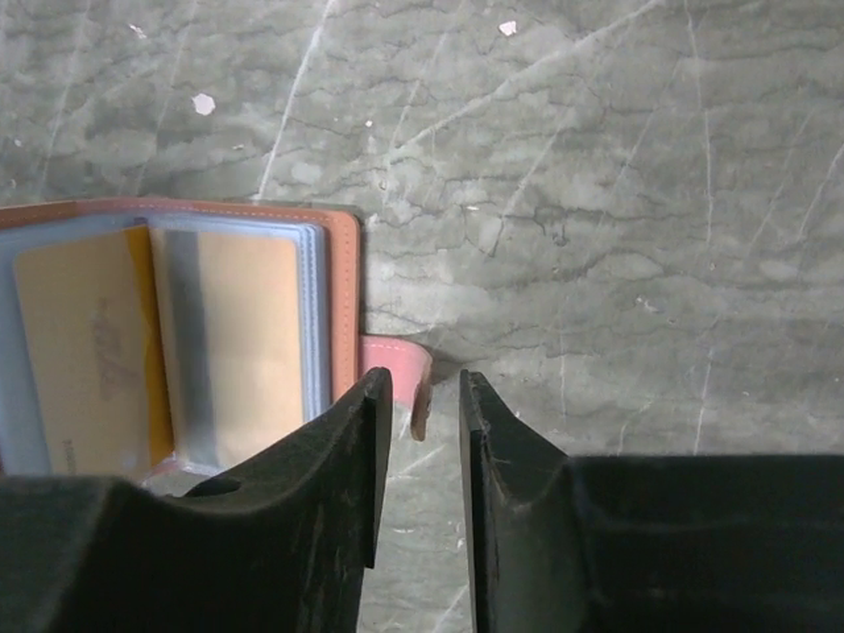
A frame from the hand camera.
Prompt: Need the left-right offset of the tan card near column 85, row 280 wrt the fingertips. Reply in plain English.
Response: In the left-right direction, the tan card near column 85, row 280 is displaced from the claw by 9.9 cm to the left.

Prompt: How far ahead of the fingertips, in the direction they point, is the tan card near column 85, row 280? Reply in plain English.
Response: In the pointing direction, the distance still to close between the jaws and the tan card near column 85, row 280 is 3.1 cm.

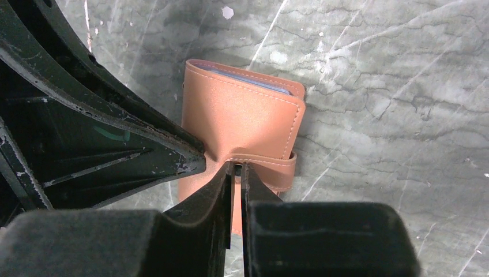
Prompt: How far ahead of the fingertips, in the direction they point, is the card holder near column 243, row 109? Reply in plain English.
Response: In the pointing direction, the distance still to close between the jaws and the card holder near column 243, row 109 is 2.1 cm.

